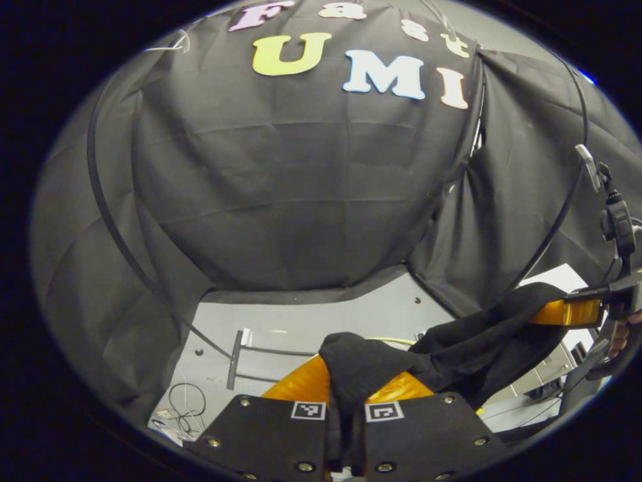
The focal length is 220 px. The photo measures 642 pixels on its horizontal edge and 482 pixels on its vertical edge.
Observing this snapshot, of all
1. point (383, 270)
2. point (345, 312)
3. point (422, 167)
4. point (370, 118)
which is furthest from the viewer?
point (383, 270)

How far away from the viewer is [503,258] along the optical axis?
0.69m

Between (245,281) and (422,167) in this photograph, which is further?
(245,281)

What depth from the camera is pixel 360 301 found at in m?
1.04

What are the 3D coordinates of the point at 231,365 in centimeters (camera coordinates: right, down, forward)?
(-42.7, 63.1, 75.6)

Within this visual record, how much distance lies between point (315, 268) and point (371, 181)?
0.56 m

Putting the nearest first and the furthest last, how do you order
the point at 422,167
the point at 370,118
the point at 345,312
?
the point at 370,118
the point at 422,167
the point at 345,312

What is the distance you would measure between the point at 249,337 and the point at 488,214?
128.8 cm

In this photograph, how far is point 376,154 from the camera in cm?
72.5

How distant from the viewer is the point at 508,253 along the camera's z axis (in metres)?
0.66

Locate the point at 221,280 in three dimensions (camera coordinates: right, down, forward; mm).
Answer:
(-569, 244, 1097)

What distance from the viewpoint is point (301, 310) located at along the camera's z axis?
102.0 cm

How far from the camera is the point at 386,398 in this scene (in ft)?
0.24

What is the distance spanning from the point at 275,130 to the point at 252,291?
3.099ft

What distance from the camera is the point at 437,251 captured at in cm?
100.1

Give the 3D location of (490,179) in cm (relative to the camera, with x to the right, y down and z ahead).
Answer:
(69.0, -30.1, 64.4)

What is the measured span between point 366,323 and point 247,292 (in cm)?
67.6

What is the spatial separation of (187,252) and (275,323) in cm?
59.9

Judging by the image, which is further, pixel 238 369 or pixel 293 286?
pixel 293 286

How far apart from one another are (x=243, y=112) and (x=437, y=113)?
2.382ft

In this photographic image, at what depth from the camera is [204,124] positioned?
0.62 m

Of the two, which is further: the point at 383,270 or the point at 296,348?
the point at 383,270

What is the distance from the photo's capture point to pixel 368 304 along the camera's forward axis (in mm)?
1021
